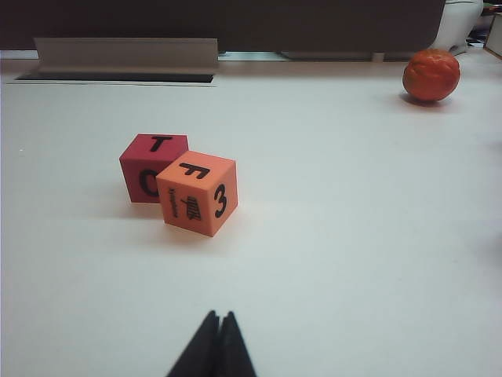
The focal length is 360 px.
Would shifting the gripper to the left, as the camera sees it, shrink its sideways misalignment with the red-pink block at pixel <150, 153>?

Yes.

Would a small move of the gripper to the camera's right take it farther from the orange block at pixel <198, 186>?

Yes.

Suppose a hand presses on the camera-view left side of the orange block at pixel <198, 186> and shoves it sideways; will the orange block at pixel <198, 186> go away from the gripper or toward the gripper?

Toward the gripper.

